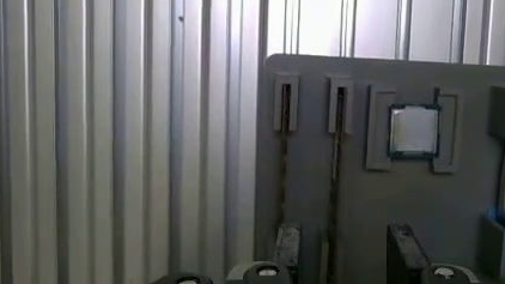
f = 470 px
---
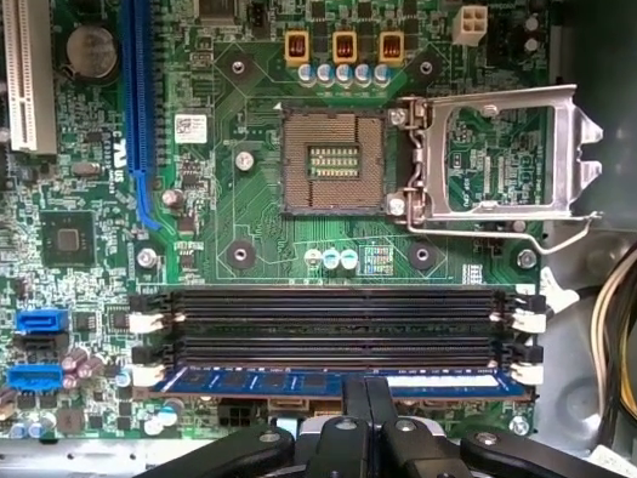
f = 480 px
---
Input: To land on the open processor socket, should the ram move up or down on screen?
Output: Up
